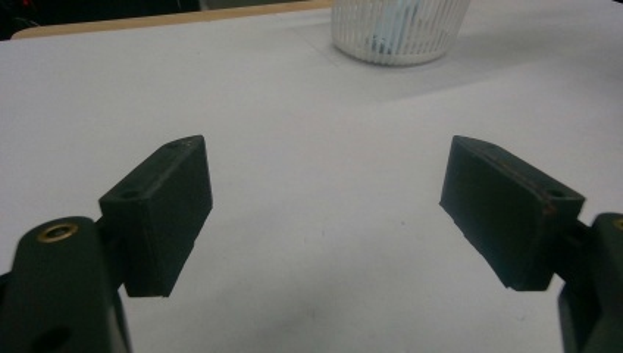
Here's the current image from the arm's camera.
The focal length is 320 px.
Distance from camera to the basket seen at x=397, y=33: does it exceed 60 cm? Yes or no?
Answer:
No
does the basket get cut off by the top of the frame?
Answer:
Yes, its upper part is out of view.
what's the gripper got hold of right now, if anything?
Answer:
Nothing, it's empty.
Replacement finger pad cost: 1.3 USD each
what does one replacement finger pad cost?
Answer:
A replacement finger pad costs 1.3 USD.
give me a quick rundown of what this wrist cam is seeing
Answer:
Two dark gripper fingers come in from the left and right over a plain white surface. A pale slatted basket with something light bluish in it sits toward the back. The far edge of the surface has a wood-coloured trim, with a dark area beyond it.
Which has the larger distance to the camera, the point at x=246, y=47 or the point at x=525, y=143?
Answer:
The point at x=246, y=47
